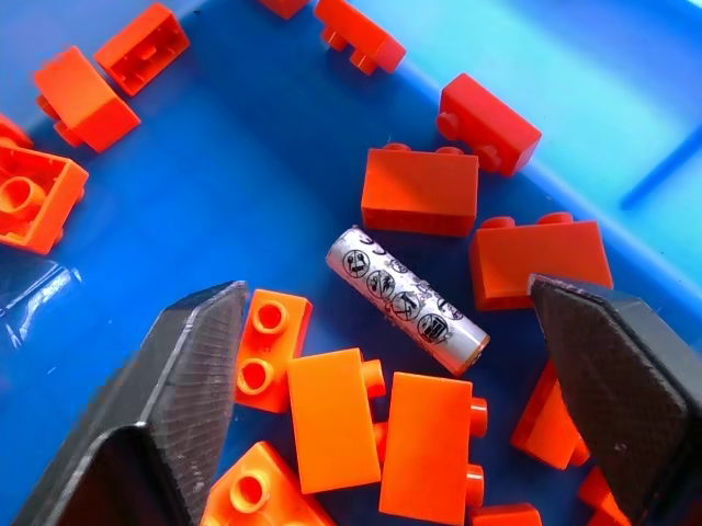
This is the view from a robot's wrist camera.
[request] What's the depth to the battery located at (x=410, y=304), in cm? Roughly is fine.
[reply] 11 cm
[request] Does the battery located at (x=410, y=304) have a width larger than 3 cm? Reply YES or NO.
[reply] NO
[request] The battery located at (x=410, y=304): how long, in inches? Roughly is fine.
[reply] 2 in
